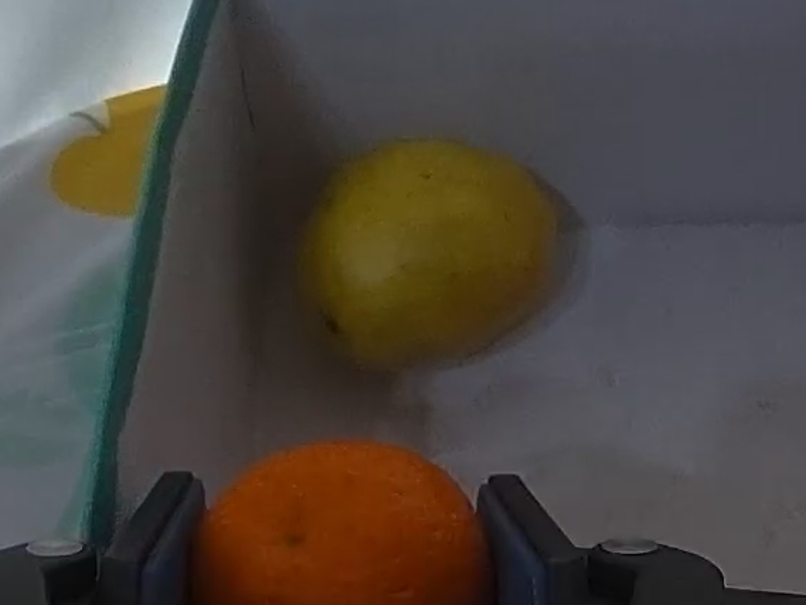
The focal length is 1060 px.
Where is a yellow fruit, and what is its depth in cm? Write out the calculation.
Location: (429, 238)
Endpoints: (301, 255), (551, 255)
Apparent span = 551 - 301 = 250 px
True span ~ 6.2 cm
Distance = focal length * true span / apparent span = 1060 * 6.2 / 250 = 26.3 cm
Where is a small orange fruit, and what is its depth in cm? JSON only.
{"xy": [343, 558], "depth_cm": 11.6}
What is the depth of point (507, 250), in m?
0.25
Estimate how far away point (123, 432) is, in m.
0.16
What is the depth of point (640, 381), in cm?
26.9
